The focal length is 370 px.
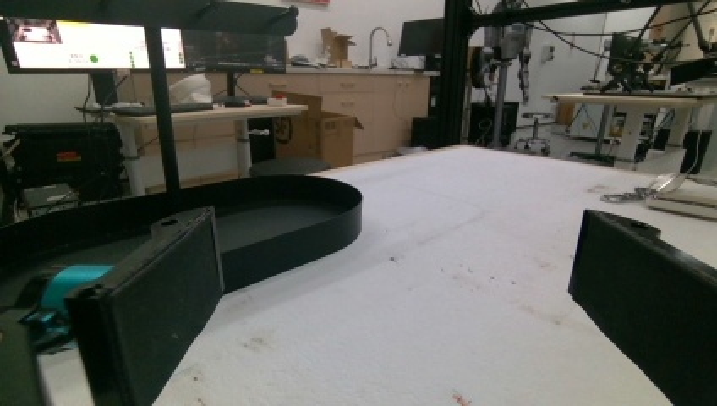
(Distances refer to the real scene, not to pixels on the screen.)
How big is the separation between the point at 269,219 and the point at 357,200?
3.58 inches

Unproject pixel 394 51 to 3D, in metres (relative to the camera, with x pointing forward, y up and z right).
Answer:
(3.481, 1.438, 0.343)

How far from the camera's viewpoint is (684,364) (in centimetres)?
6.5

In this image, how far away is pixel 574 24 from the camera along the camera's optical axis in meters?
3.90

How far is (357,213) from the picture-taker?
318 millimetres

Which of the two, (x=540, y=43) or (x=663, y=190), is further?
(x=540, y=43)

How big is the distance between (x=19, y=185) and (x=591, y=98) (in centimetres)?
313.9

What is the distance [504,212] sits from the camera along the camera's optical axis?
0.39m

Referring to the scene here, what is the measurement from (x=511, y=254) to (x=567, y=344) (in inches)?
4.20

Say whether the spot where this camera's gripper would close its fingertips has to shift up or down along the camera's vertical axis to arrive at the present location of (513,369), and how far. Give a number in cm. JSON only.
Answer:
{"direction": "down", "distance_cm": 7.5}

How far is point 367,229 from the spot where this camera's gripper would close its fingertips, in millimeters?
234

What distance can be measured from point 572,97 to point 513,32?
1588 millimetres

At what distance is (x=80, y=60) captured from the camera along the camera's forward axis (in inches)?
52.75

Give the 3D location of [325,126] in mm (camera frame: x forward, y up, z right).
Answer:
(2280, 477, -206)

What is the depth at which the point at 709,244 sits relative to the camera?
32.3cm

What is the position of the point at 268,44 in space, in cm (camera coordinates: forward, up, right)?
(196.1, 84.8, -48.6)

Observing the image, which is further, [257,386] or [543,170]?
[543,170]

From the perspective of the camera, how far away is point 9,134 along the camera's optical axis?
2.03 metres

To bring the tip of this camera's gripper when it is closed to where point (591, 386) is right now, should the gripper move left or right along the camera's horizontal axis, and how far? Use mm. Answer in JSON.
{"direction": "right", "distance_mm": 100}

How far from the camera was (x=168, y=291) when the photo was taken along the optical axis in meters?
0.07

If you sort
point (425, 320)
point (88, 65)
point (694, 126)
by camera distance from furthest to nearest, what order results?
point (694, 126)
point (88, 65)
point (425, 320)

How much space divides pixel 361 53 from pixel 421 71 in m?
0.61

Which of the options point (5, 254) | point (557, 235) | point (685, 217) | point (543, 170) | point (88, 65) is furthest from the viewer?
point (88, 65)

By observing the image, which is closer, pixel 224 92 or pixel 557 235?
pixel 557 235

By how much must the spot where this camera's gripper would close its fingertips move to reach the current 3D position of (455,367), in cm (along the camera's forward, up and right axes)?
(6.9, -7.5, 3.9)

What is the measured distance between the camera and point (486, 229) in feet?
1.15

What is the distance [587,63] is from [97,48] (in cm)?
476.2
